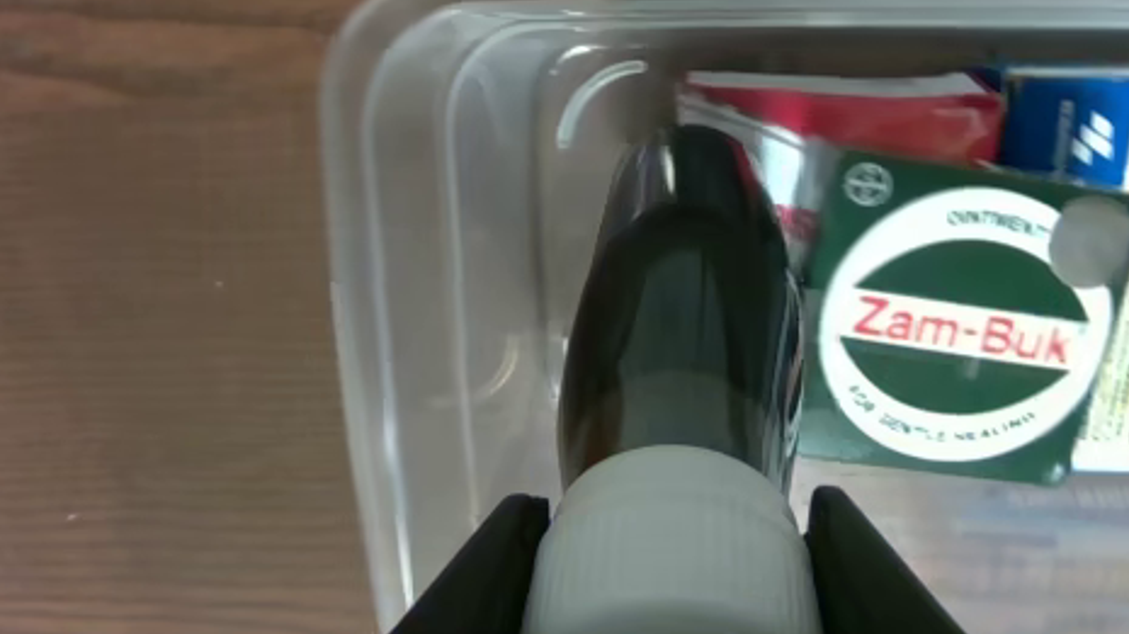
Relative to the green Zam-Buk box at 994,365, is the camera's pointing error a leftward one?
Yes.

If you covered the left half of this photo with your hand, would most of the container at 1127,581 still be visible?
Yes.

